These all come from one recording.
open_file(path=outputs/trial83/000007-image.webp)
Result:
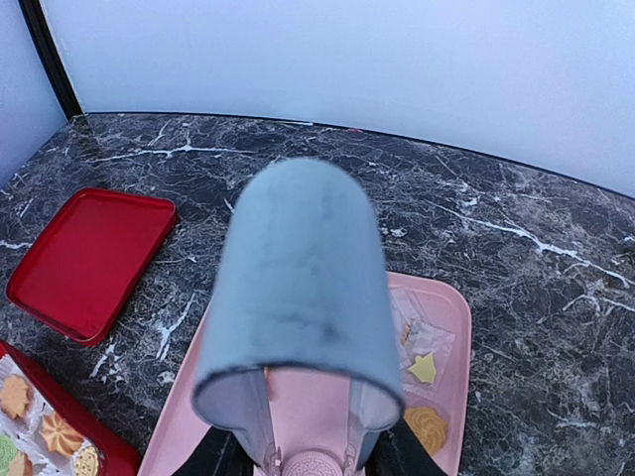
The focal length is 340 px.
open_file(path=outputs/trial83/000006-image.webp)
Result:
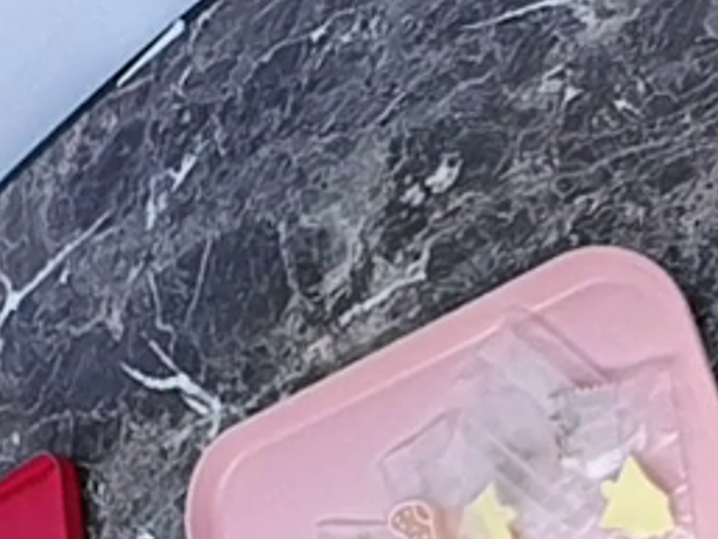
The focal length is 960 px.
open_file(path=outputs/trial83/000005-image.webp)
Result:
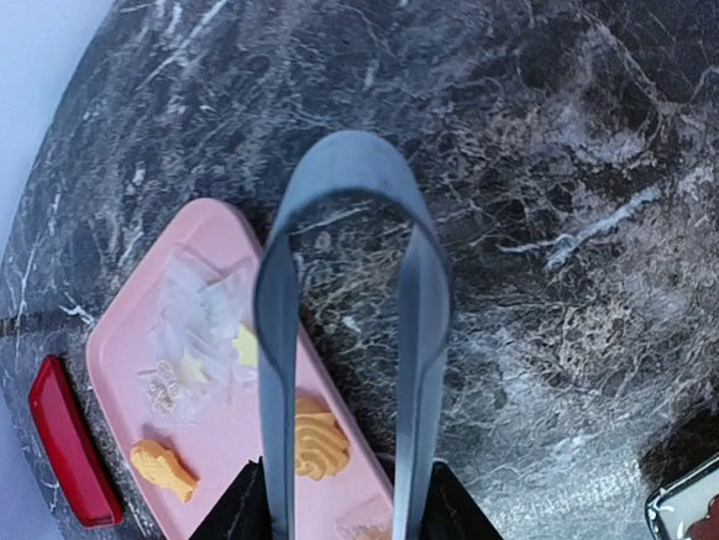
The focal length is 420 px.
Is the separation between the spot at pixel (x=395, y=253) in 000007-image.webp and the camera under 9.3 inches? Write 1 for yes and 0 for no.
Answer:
0
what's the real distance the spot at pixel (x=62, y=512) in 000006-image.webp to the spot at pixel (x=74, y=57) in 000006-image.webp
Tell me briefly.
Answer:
10.4 inches or so.
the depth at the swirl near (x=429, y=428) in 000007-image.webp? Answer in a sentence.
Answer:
I'd say 8.1 inches.
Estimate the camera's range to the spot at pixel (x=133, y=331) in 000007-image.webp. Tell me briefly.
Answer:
10.9 inches, roughly.
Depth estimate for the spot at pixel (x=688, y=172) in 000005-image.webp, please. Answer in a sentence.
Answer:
That's 4.3 inches.
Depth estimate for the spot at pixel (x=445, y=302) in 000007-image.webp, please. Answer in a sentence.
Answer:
It's 11.0 inches away.
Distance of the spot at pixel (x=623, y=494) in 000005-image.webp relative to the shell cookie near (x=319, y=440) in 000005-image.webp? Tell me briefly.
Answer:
~5.1 inches
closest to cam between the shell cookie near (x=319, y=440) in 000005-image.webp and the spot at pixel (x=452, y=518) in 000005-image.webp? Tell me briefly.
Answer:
Going with the spot at pixel (x=452, y=518) in 000005-image.webp.
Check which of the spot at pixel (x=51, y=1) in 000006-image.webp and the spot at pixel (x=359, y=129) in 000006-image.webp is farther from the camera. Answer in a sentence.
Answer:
I'd go with the spot at pixel (x=51, y=1) in 000006-image.webp.
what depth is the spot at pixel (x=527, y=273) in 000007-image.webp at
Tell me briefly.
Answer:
Roughly 11.8 inches.
